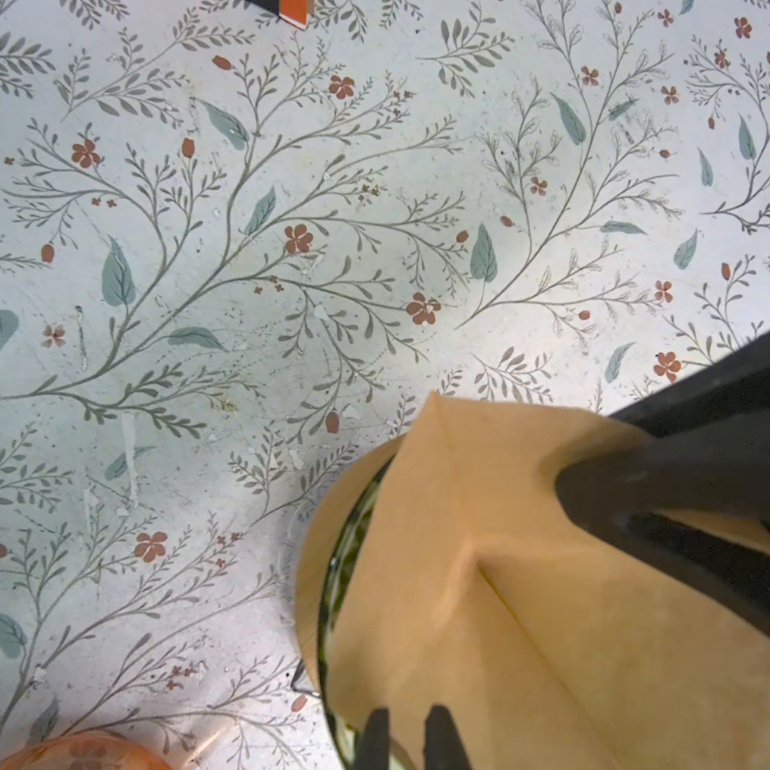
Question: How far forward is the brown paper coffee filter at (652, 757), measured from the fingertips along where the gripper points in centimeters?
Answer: The brown paper coffee filter at (652, 757) is 1.2 cm ahead.

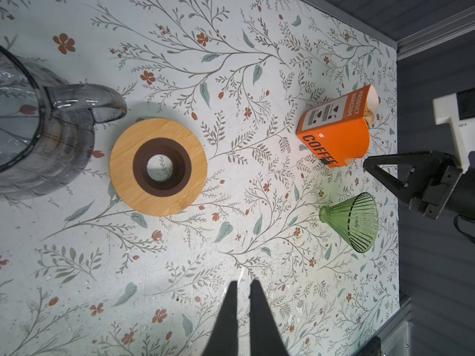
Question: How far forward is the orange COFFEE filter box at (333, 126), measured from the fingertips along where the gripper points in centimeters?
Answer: The orange COFFEE filter box is 23.8 cm ahead.

